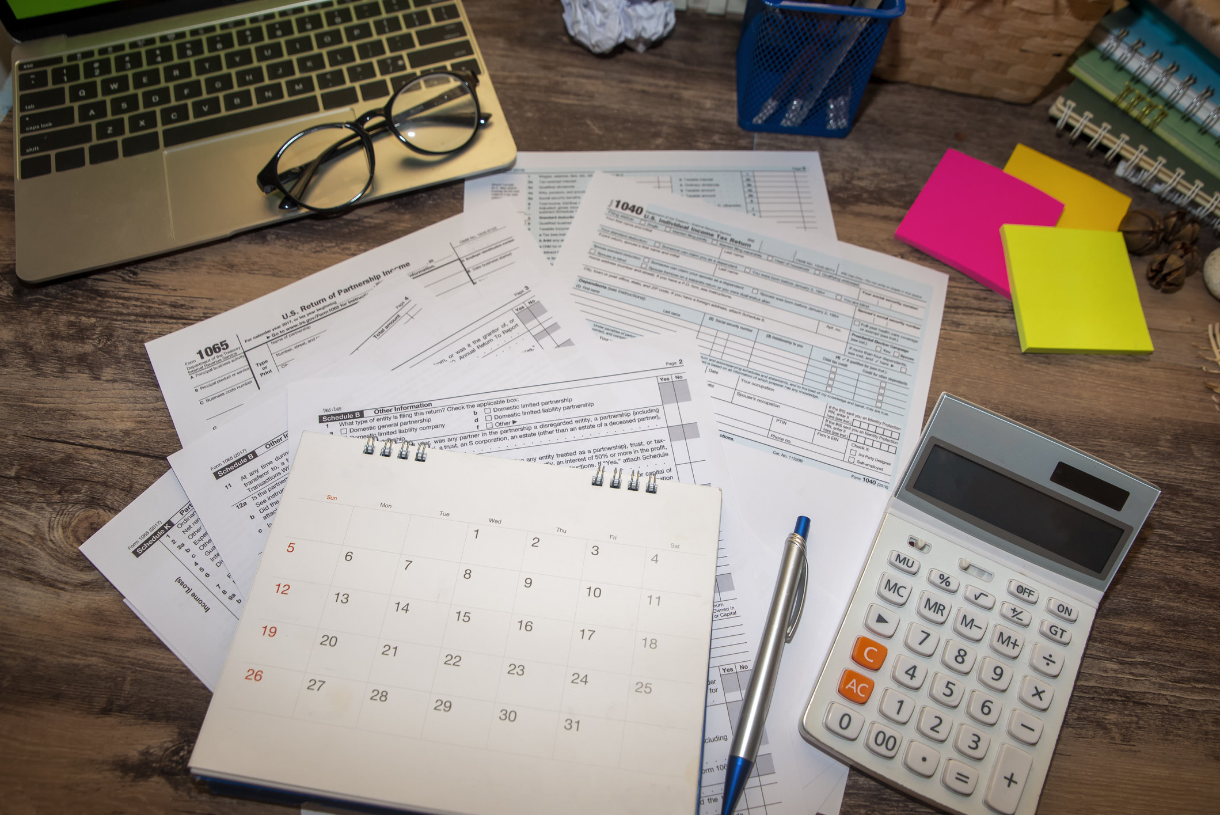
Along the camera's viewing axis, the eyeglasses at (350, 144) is 45.5 cm out.
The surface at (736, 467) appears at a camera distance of 41.5 cm.
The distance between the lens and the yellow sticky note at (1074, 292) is 45.2 cm.
